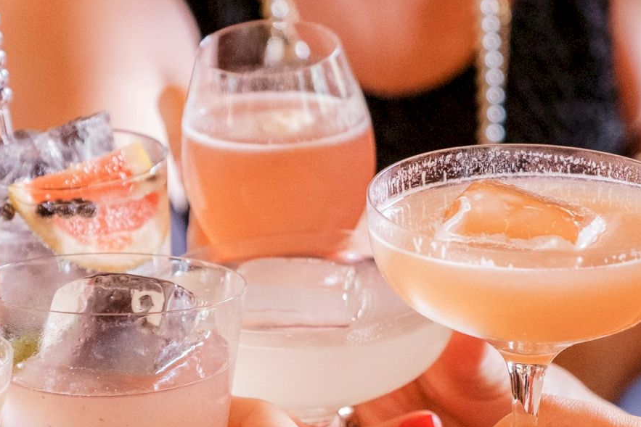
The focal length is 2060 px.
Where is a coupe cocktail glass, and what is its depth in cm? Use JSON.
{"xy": [318, 375], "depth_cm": 70.3}
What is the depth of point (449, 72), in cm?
113.4
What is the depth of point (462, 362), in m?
0.753
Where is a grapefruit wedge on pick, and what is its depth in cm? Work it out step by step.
Position in the image: (96, 207)
Edges: (16, 211), (167, 205)
Size in the image = √((167 − 16)² + (211 − 205)²) = 151 px
Actual size ≈ 5.1 cm
Distance = focal length × actual size ÷ size in the image = 2060 × 5.1 ÷ 151 = 69.6 cm
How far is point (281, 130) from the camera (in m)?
0.765
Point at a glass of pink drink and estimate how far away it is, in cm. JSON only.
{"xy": [531, 263], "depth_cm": 60.8}
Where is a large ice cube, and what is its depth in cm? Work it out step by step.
Position in the image: (517, 219)
Edges: (446, 211), (605, 228)
Size in the image = √((605 − 446)² + (228 − 211)²) = 160 px
Actual size ≈ 4.9 cm
Distance = focal length × actual size ÷ size in the image = 2060 × 4.9 ÷ 160 = 63.1 cm
